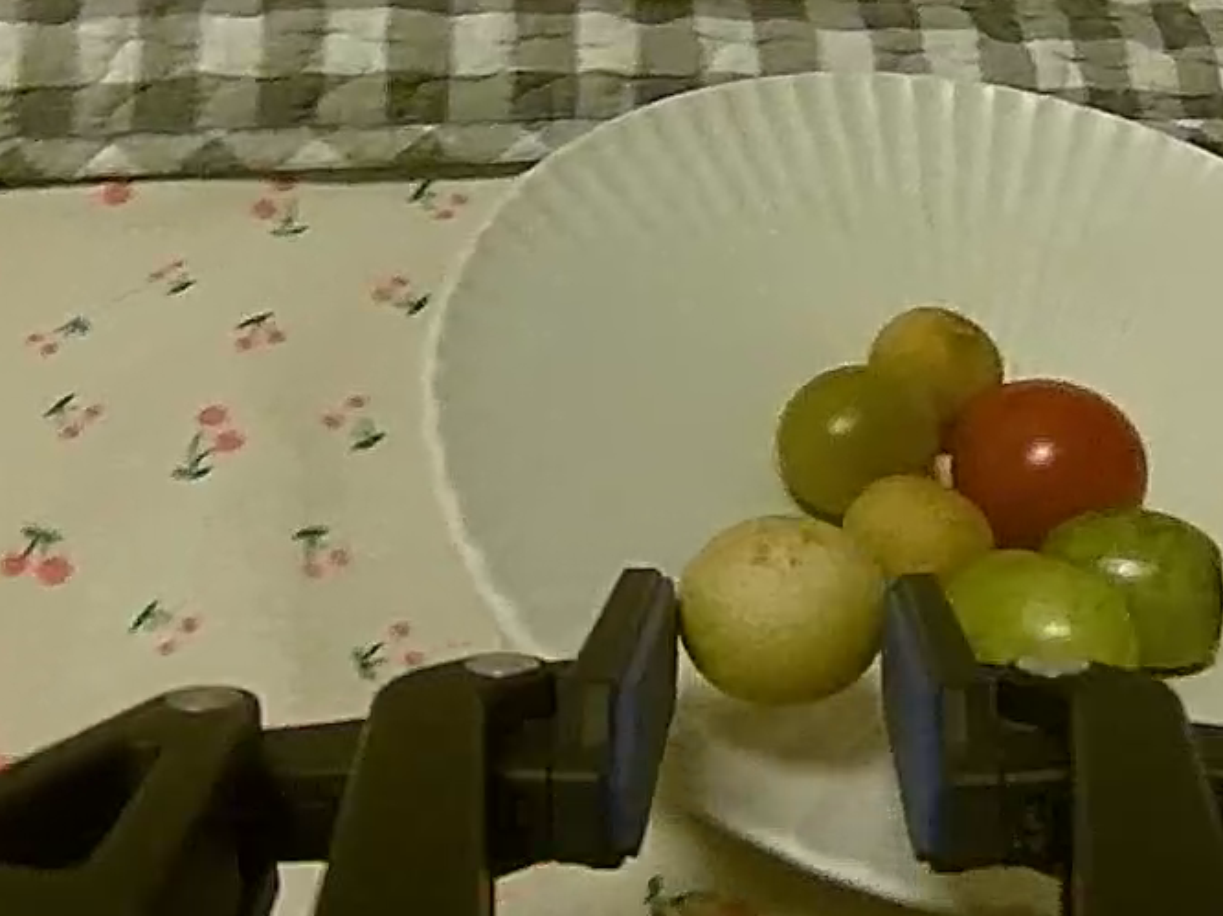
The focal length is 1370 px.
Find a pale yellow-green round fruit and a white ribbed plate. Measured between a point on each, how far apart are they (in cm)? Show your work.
Pale yellow-green round fruit: at (783, 593), depth ≈ 15.1 cm
White ribbed plate: at (722, 246), depth ≈ 28.5 cm
Offset across the image ≈ 4.4 cm
Depth offset = 28.5 − 15.1 = 13.4 cm
Straight-line distance = √(offset across the image² + depth offset²) = √(4.4² + 13.4²) = 14.1 cm
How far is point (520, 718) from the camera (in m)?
0.109
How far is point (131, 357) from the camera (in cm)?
26.3
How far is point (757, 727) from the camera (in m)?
0.189
